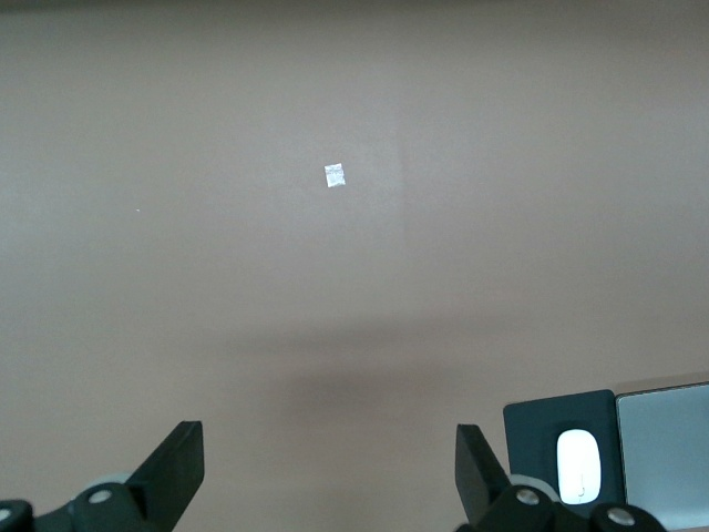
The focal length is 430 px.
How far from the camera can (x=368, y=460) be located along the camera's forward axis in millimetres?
624

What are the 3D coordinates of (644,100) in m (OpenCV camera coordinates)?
(0.390, -0.233, 0.580)

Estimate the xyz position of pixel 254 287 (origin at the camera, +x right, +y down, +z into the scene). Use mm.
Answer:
(-146, 24, 605)

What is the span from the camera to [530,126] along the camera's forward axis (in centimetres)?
58.4

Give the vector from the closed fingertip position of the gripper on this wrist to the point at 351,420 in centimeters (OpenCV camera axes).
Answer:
(0.1, 15.4, 45.6)

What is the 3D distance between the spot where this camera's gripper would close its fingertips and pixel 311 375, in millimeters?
462

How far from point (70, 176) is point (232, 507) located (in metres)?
0.527

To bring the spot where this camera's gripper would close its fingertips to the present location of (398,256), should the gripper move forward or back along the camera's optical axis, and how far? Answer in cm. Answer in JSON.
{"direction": "forward", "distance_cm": 43.6}

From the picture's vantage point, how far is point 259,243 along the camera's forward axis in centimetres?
60.0

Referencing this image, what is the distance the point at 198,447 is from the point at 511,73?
1.970ft

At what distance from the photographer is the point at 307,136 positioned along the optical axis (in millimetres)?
587

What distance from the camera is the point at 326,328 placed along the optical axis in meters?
0.609

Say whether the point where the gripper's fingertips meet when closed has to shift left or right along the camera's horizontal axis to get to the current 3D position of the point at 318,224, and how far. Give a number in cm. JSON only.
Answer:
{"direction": "left", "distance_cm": 4.4}

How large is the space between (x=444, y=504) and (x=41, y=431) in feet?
1.972

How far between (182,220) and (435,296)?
37.1cm

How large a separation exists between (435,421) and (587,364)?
0.764 feet

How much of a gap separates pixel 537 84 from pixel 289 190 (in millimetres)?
367

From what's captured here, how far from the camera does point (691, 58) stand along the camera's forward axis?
57.5 centimetres

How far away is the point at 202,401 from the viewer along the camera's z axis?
0.618 m

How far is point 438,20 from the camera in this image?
1.873 feet

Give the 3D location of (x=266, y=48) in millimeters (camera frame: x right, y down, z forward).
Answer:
(-123, -300, 575)

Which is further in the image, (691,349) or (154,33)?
(691,349)

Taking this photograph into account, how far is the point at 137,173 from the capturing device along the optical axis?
59.2cm
